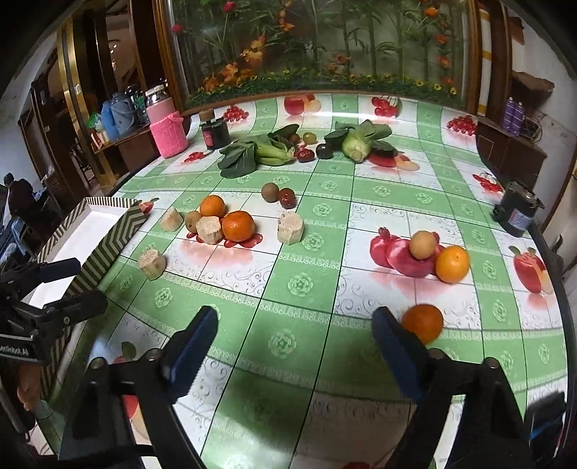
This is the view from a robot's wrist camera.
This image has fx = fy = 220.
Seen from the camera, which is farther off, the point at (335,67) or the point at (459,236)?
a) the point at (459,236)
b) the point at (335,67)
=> b
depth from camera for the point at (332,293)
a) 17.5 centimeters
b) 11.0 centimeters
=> a
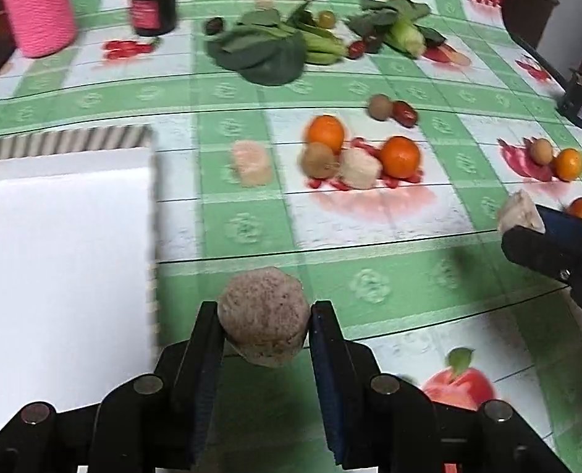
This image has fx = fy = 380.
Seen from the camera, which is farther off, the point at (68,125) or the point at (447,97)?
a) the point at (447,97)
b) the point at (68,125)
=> a
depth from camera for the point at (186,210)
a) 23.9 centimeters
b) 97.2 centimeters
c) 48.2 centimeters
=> a
